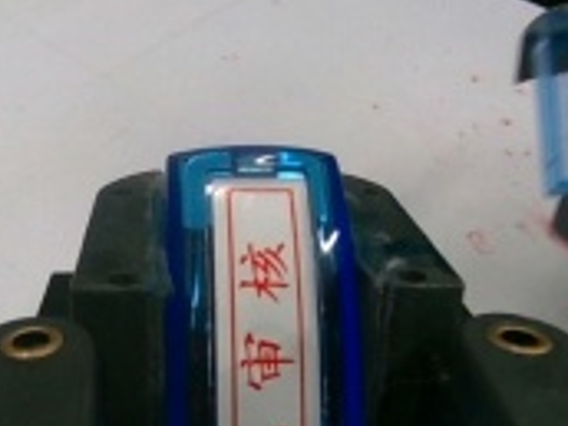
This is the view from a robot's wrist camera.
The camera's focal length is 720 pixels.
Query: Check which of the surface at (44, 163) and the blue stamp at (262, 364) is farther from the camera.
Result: The surface at (44, 163)
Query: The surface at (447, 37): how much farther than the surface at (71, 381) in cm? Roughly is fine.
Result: 39 cm
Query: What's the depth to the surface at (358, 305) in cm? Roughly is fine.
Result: 9 cm
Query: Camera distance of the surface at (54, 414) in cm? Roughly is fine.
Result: 6 cm
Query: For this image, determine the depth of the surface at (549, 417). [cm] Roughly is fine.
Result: 7 cm
